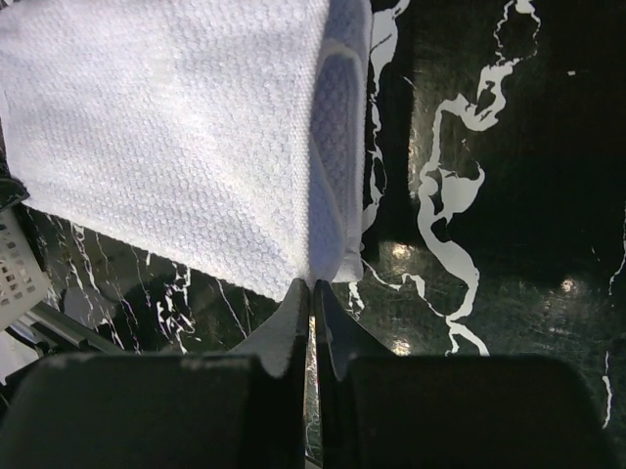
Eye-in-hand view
Need depth of the spot at (77, 337) from the camera. Report lengths in m. Number only. Answer: 0.446
Straight-line distance, the white towel near (167, 128) to the spot at (465, 116)? Report lengths in m. Number only. Answer: 0.133
In this photo, does the white towel near (167, 128) lie less than 0.1 m from the point the shot was taken from? Answer: No.
What's the depth of the spot at (231, 199) in this frame? Report lengths in m. Number only. Answer: 0.173
Find the distance between the spot at (377, 72) and the camera. Report lengths in m. Number only. Answer: 0.140
What's the depth to the spot at (465, 116)? Report lengths in m. Number only. Answer: 0.129
Less than 0.23 m between the lens and the spot at (485, 267)? Answer: Yes.
